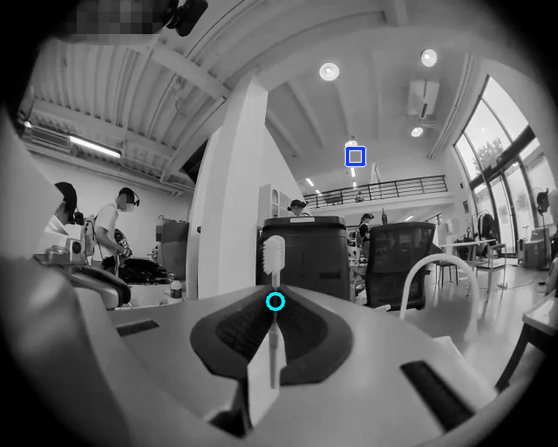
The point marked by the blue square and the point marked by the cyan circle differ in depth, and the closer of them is the point marked by the cyan circle.
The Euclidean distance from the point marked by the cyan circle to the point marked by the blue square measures 259.8 in.
